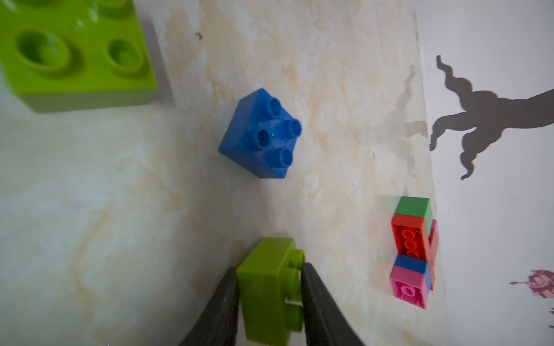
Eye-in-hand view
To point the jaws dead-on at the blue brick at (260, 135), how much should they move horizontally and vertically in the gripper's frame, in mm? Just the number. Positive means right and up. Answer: (-5, 60)
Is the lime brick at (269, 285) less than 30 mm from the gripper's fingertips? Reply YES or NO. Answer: YES
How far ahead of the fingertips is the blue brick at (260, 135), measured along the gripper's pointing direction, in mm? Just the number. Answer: 24
